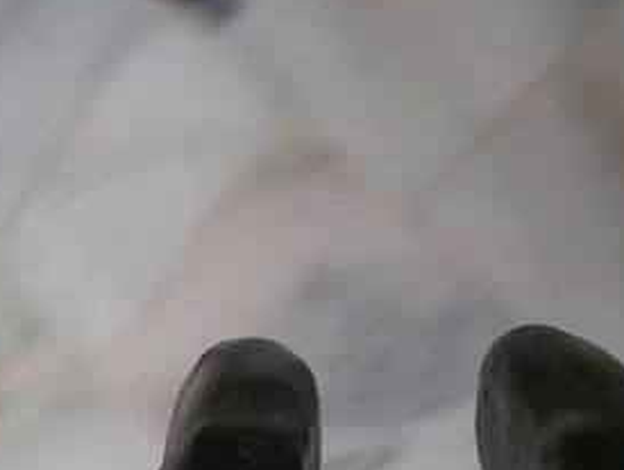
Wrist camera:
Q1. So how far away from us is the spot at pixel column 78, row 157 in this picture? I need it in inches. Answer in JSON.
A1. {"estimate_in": 30.6}

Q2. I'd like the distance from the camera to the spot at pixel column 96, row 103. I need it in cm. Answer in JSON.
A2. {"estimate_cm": 78.5}

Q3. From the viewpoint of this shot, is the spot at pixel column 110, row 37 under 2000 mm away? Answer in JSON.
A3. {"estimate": true}

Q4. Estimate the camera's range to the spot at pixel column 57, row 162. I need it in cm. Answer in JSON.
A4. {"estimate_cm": 78.0}

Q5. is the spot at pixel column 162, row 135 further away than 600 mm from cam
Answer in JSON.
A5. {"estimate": true}

